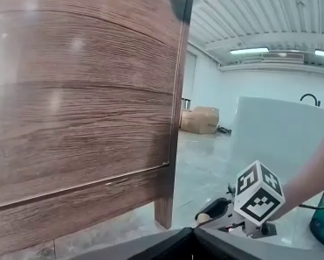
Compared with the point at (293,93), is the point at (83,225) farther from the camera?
No.
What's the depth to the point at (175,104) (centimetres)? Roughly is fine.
29 cm.
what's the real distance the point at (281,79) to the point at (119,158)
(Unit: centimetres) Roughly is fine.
520 cm.
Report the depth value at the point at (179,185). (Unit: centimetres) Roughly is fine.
61 cm.
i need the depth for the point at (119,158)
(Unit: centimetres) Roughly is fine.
23 cm.
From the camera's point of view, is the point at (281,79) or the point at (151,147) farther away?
The point at (281,79).
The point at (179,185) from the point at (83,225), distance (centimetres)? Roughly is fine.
50 cm.
